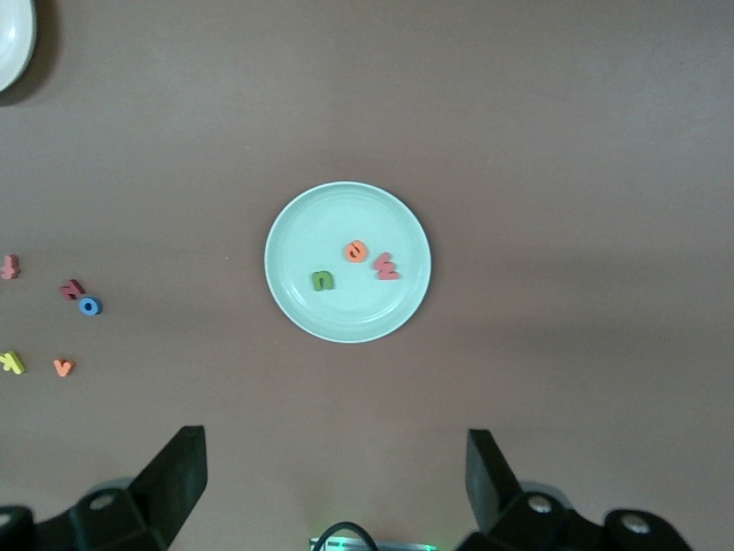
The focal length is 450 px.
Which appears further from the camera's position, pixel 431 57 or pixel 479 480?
pixel 431 57

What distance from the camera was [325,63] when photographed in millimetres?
494

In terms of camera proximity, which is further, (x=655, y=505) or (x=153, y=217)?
(x=655, y=505)

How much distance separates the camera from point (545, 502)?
0.103m

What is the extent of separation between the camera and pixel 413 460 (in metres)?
0.626

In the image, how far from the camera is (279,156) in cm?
52.5

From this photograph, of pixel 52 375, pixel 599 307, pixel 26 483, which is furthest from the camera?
pixel 26 483

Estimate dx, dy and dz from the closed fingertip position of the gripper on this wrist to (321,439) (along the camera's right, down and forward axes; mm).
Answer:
(-57, 169, 463)

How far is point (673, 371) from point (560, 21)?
44.5cm

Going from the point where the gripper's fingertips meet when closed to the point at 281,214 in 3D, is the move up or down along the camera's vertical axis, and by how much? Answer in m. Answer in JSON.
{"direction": "up", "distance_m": 0.133}

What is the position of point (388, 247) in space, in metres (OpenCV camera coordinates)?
(0.022, -0.036, 0.538)

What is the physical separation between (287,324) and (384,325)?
13.0cm

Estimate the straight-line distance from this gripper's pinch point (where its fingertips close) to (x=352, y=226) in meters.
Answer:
0.390

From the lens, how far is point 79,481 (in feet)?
2.220

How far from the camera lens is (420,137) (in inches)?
20.01

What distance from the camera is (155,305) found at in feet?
1.932

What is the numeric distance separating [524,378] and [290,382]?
312 mm

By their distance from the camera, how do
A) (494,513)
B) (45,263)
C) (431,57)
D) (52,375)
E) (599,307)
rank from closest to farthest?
1. (494,513)
2. (431,57)
3. (599,307)
4. (45,263)
5. (52,375)

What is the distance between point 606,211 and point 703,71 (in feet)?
0.560

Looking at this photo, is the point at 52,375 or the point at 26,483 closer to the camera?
the point at 52,375

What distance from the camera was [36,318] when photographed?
23.85 inches

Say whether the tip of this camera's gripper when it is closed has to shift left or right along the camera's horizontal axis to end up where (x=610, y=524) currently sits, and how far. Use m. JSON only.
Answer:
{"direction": "right", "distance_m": 0.064}

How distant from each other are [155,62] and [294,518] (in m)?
0.647

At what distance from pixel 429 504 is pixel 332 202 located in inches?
17.94

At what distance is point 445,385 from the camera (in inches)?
23.23

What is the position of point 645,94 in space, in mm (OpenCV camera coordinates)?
(301, -200, 481)

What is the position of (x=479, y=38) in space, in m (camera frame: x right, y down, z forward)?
(0.119, -0.258, 0.477)
